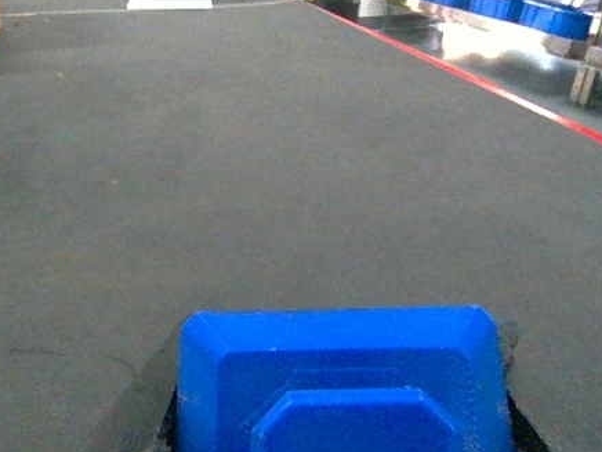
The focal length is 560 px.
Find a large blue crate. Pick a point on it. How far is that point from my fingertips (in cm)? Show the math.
Where the fingertips would meet: at (335, 343), depth: about 10.0 cm
Large blue crate: at (347, 423), depth: about 6.4 cm
Forward = object depth - fingertip depth = 6.4 - 10.0 = -3.6 cm
Right of the fingertips: about -0.2 cm
Down from the fingertips: about 0.1 cm
Straight-line distance = sqrt(forward^2 + right^2 + down^2) = sqrt((-3.6)^2 + (-0.2)^2 + 0.1^2) = 3.6 cm
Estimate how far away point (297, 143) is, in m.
0.713
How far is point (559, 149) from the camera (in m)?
0.725
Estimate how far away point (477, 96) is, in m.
0.900
